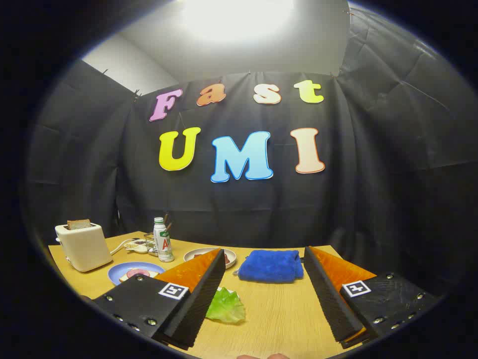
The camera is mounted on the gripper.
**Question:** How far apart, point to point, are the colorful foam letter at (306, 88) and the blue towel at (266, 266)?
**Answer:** 1.18 m

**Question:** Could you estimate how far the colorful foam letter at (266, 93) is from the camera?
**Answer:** 0.92 m

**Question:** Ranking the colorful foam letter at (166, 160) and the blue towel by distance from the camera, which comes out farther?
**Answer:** The colorful foam letter

